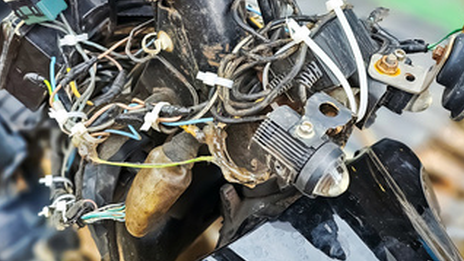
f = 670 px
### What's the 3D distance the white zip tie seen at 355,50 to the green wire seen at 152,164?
0.167 metres

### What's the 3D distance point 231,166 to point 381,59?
0.130 metres

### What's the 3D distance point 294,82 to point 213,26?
0.074 metres

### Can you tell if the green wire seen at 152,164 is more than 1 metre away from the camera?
No

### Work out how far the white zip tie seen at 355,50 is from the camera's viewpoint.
0.455 metres

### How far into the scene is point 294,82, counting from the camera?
0.457 metres

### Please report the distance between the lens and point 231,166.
0.481 metres

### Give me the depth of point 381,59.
0.467 metres

